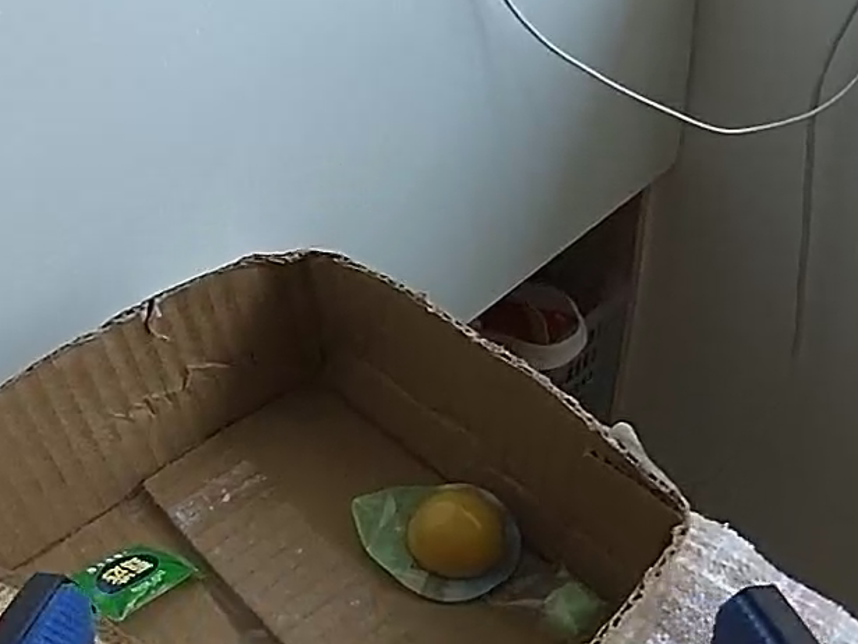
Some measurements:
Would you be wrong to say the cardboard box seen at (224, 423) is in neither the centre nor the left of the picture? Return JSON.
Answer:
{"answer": "yes"}
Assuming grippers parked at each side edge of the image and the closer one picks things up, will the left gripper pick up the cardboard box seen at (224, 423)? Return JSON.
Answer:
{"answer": "yes"}
